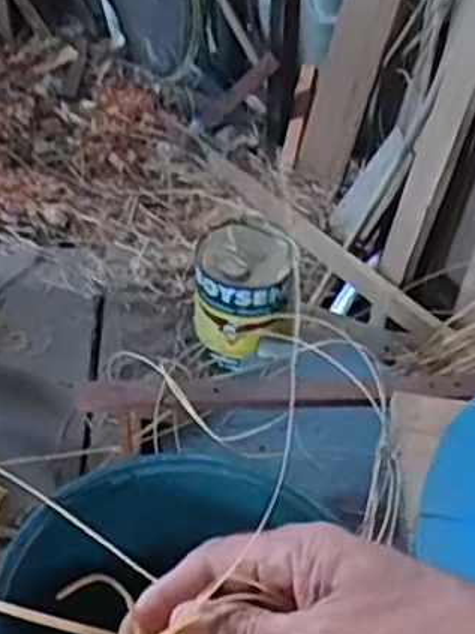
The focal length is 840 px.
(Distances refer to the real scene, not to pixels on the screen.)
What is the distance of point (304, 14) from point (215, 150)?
467 mm

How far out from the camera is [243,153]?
2.306m

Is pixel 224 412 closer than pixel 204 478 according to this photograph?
No

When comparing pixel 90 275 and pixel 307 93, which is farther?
pixel 307 93

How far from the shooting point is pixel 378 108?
197.5 cm

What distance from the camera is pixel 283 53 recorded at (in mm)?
2318

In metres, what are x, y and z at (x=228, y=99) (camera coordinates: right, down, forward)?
(-0.026, -0.647, 2.578)

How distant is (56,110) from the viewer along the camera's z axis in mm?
2536

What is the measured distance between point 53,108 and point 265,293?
1510mm

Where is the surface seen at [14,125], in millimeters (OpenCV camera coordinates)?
(-633, -540, 2445)

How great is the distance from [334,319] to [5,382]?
23.63 inches

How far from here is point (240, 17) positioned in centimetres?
259.0

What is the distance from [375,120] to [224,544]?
70.03 inches

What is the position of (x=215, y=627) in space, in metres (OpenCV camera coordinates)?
(-0.009, 0.121, 0.318)

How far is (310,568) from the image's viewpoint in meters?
0.326

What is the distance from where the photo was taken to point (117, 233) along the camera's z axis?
196.1cm

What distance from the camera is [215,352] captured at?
1.360m

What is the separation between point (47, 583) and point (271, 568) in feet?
1.203

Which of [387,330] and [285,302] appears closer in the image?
[285,302]

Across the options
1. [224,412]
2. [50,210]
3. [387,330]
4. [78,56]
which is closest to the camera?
[224,412]

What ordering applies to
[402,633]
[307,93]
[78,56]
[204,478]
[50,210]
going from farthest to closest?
[78,56], [307,93], [50,210], [204,478], [402,633]

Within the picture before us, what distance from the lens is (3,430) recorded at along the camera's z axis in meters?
1.249

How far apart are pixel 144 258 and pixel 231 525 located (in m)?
0.992
